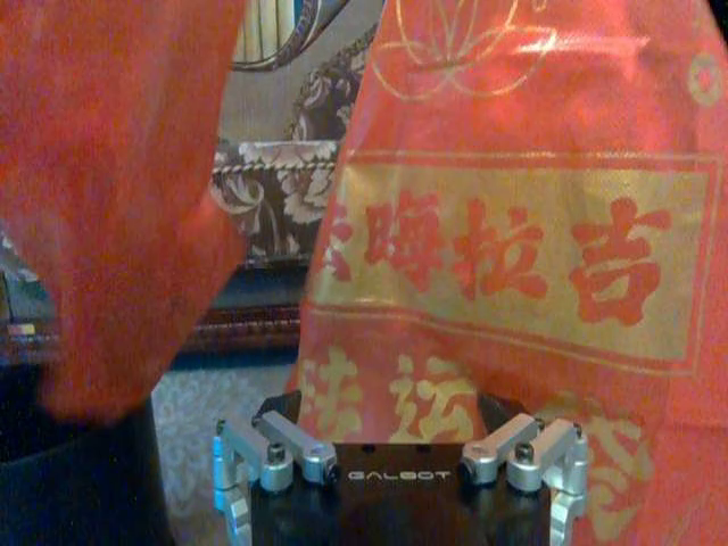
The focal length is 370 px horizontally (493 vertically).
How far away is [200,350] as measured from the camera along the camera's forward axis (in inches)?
39.02

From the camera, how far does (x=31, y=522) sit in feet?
1.355

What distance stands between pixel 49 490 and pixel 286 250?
21.22 inches

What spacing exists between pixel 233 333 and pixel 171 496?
352 millimetres

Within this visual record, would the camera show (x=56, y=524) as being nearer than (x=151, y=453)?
Yes

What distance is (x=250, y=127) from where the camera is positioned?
159.7 cm

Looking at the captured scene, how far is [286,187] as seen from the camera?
86.5 cm

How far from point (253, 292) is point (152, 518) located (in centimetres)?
51.8

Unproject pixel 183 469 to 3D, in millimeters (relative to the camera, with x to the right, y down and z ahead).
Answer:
(-383, 294, 759)

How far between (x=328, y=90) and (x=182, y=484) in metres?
1.137

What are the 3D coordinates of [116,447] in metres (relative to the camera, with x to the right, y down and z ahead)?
(-0.316, 0.157, 0.458)

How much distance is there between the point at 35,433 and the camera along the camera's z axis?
55.5cm

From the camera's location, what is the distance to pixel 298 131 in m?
1.446

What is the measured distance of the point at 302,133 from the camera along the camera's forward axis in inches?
56.68

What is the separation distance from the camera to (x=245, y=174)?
2.797ft

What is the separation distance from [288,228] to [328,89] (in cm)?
74.0

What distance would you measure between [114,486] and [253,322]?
54.2 cm

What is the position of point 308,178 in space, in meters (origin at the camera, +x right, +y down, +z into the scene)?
(-0.141, -0.180, 0.871)

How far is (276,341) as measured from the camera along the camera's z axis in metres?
1.006
